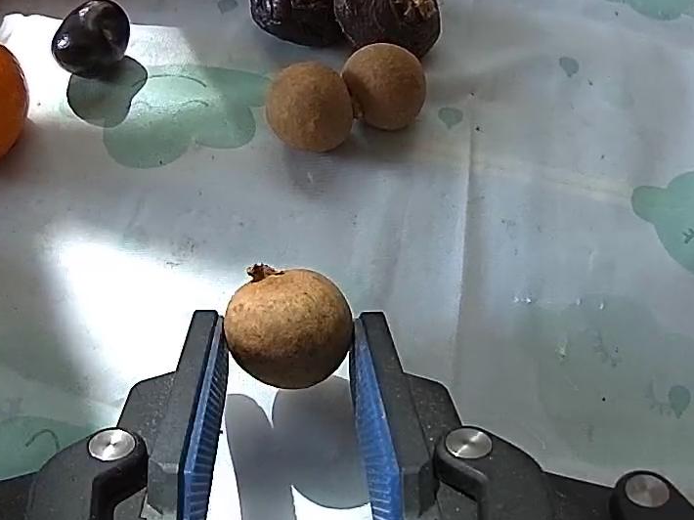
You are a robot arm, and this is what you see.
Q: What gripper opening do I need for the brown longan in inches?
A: 1.0 inches.
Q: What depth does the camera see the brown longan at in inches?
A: 4.3 inches.
